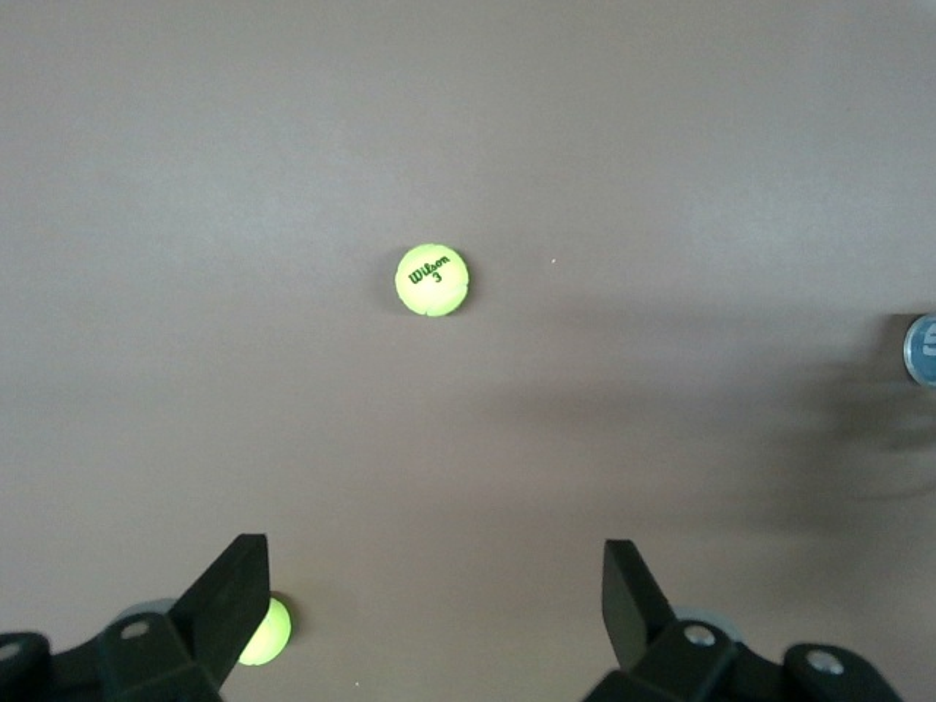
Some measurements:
How far ahead of the fingertips, along the approach axis, is the tennis ball at [433, 271]? Report lengths in millimetres. Roughly is fine. Format: JSON -> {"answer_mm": 361}
what sideways move puts the gripper in line with the tennis ball at [433, 271]? Report lengths in millimetres. Roughly is fine. Format: JSON Count right as positive. -> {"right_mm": -26}
in the cam frame, jaws up or down toward the tennis ball at [433, 271]
Format: JSON -> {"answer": "up"}
